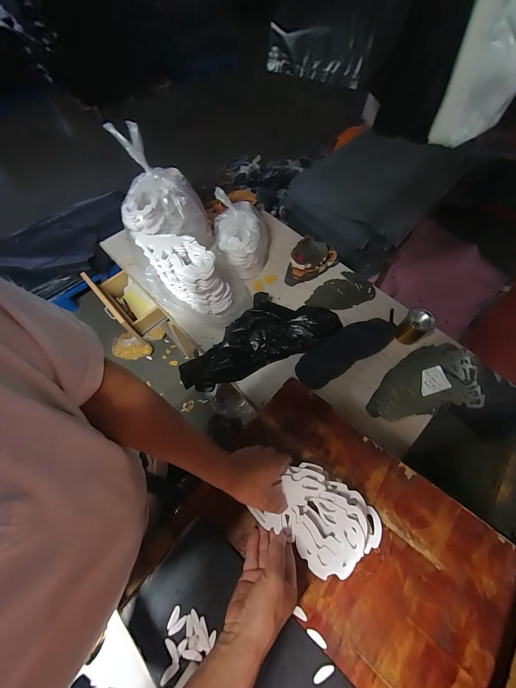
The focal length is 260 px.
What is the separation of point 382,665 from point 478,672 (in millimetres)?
138

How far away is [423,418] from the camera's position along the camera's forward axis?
0.690 meters

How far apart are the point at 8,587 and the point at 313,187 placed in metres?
1.580

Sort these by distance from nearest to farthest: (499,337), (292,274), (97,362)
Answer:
(97,362), (292,274), (499,337)

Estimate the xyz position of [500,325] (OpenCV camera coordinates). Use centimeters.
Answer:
(143.3, -10.9, 154.3)

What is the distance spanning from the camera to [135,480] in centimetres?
36.8

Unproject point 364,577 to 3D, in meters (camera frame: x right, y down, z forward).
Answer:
(0.175, 0.385, 0.430)

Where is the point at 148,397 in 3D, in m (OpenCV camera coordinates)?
(-0.145, 0.071, 0.345)

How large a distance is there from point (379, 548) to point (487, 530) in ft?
0.661

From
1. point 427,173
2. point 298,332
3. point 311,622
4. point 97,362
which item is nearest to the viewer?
point 97,362

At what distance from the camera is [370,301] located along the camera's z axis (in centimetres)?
83.9

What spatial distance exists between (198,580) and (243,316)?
0.561 m

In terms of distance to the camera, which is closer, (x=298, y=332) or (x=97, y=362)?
(x=97, y=362)

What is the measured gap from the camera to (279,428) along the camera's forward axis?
0.545m

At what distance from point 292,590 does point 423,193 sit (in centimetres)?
161.4

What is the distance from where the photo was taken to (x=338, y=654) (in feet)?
1.273

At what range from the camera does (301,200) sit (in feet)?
4.689

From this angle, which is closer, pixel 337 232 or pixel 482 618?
pixel 482 618

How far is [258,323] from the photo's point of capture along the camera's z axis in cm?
71.3

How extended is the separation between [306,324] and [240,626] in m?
0.589

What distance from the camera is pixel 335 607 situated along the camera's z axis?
41.3 centimetres

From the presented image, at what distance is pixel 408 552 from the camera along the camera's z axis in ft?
1.457

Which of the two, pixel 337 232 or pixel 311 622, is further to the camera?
pixel 337 232
